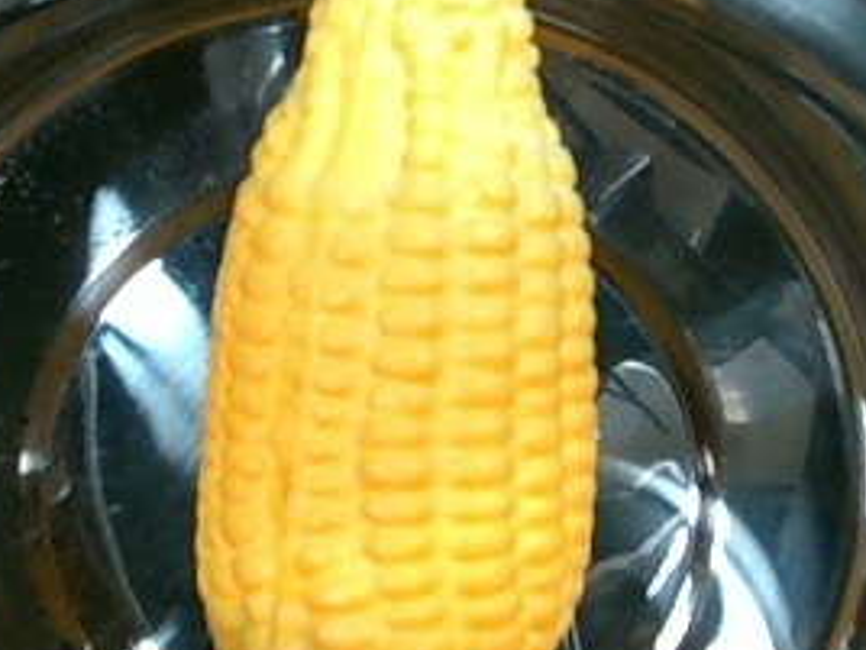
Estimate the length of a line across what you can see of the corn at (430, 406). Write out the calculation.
True size: about 4.4 cm
Endpoints: (208, 400), (592, 412)
Size in the image = sqrt((592 - 208)^2 + (412 - 400)^2) = 384 px
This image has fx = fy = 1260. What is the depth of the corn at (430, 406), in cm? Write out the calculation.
Depth = focal length * true size / size in the image = 1260 * 4.4 / 384 = 14.4 cm
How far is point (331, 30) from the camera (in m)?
0.132
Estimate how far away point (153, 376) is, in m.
0.244
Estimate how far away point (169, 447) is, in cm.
24.8
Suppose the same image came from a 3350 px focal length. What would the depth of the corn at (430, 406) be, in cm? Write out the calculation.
Depth = focal length * true size / size in the image = 3350 * 4.4 / 384 = 38.4 cm
